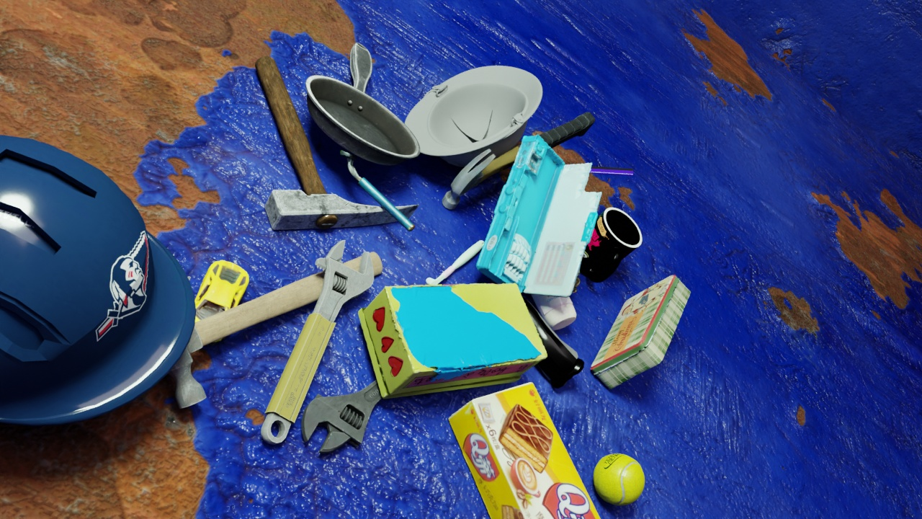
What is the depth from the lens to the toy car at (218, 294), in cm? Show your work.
Opposite edges: (223, 259), (196, 321)
True size across the view ≈ 7.5 cm
Size in pixels = √((223 - 196)² + (321 - 259)²) = 68 px
Focal length ≈ 660 px
Depth = focal length · true size / size in pixels = 660 · 7.5 / 68 = 72.8 cm
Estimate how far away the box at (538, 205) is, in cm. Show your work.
Opposite edges: (543, 138), (494, 282)
True size across the view ≈ 22.3 cm
Size in pixels = √((543 - 494)² + (282 - 138)²) = 152 px
Depth = focal length · true size / size in pixels = 660 · 22.3 / 152 = 96.8 cm
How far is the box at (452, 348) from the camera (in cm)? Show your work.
Opposite edges: (367, 348), (535, 326)
True size across the view ≈ 21.5 cm
Size in pixels = √((535 - 367)² + (348 - 326)²) = 169 px
Depth = focal length · true size / size in pixels = 660 · 21.5 / 169 = 84.0 cm
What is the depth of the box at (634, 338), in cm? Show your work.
Opposite edges: (673, 275), (612, 388)
True size across the view ≈ 20.1 cm
Size in pixels = √((673 - 612)² + (388 - 275)²) = 128 px
Depth = focal length · true size / size in pixels = 660 · 20.1 / 128 = 103.6 cm
